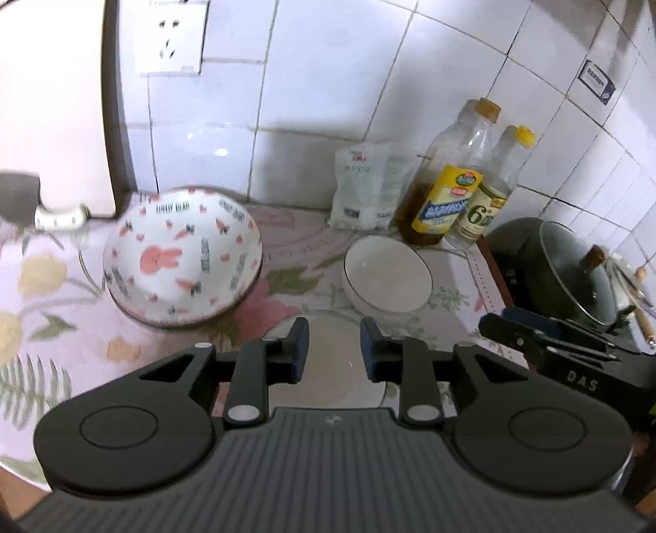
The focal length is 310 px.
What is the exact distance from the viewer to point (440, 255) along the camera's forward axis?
50.8 centimetres

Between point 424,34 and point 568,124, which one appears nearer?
point 424,34

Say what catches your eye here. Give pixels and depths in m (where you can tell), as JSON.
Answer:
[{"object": "glass lid", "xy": [566, 271]}, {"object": "white bowl", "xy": [386, 275], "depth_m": 0.411}]

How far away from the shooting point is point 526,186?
1.673ft

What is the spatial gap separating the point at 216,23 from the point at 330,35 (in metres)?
0.134

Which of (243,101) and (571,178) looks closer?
(243,101)

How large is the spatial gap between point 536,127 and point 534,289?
0.283 m

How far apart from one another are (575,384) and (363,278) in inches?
11.39

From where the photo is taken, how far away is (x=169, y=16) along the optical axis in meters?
0.229

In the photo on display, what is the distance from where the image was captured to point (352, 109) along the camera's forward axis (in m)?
0.375

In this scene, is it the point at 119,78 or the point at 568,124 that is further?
the point at 568,124

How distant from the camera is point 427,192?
0.455 m

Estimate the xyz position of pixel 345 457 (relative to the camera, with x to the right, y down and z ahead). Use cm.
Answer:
(0.3, 3.7, 4.7)

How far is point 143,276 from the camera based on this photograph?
1.052 ft

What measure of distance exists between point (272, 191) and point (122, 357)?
0.324 m

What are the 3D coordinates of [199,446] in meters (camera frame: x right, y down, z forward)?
(-0.025, 0.037, 0.047)

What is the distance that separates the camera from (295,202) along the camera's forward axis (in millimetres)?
491

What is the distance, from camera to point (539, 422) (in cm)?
4.8
